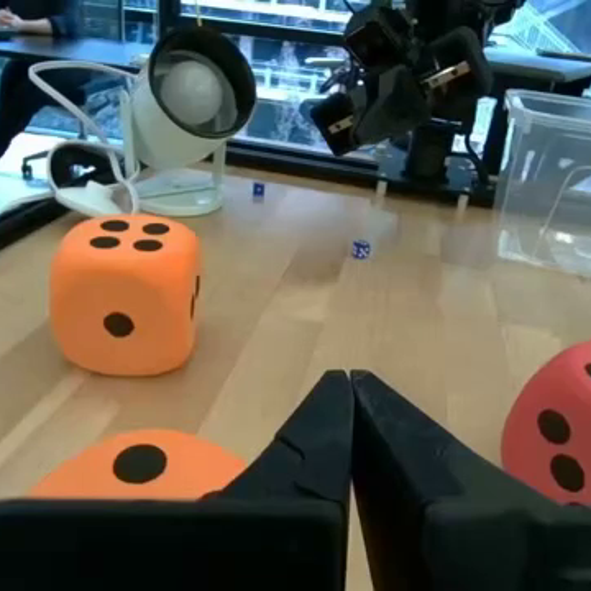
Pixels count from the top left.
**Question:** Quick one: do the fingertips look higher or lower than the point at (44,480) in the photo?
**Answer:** The fingertips are higher in the photo.

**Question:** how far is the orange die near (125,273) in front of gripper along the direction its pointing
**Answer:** That'd be 23.8cm.

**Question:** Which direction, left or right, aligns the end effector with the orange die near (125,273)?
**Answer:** Looks like left.

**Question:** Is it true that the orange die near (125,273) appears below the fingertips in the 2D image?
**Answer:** No.

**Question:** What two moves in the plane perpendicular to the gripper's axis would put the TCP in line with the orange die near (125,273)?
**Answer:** You'd move 12.1cm to the left and 4.6cm down.

